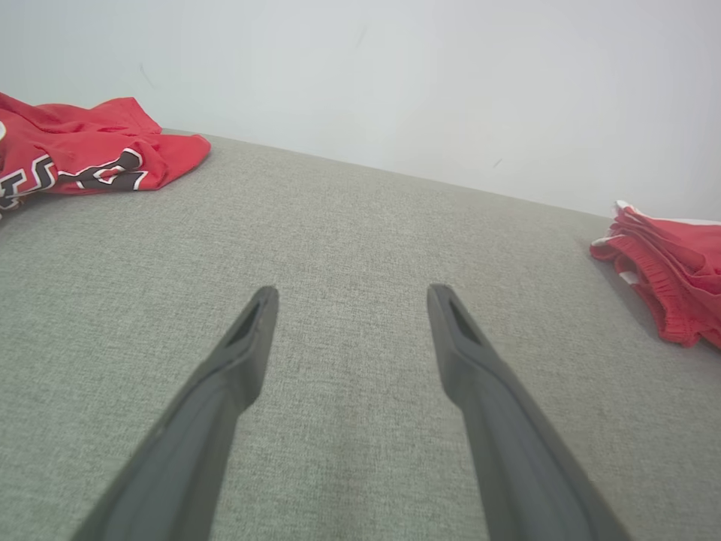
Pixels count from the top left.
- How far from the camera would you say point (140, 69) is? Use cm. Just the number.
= 56.3
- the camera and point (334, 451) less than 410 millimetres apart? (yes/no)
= Yes
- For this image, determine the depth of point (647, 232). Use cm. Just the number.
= 30.2
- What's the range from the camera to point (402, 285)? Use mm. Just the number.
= 258
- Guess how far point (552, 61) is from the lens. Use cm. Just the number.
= 55.1
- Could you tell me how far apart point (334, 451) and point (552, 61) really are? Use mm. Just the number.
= 631
